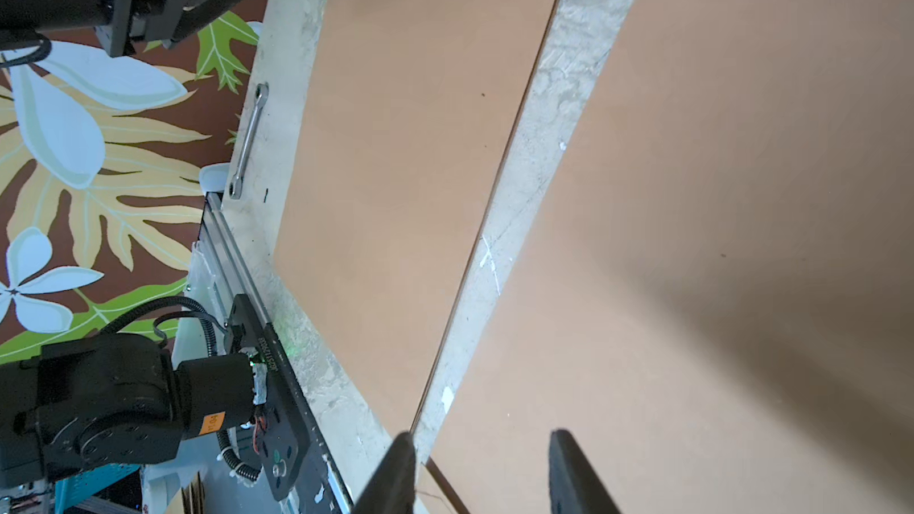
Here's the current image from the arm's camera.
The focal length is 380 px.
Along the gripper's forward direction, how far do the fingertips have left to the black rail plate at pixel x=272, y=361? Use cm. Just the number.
21.7
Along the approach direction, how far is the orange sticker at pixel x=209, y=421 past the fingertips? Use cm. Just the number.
16.4
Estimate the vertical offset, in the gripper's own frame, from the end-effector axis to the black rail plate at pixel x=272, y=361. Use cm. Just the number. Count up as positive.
-18.1
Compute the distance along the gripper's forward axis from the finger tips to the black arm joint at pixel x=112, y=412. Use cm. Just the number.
13.0
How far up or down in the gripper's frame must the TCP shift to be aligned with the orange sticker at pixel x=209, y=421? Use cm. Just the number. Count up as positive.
-19.5
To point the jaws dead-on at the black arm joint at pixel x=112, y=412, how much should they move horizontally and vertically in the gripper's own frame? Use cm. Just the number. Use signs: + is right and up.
-26.9, -14.5
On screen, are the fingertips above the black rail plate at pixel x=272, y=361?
no
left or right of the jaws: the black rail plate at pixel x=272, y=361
left
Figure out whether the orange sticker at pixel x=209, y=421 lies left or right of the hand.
left
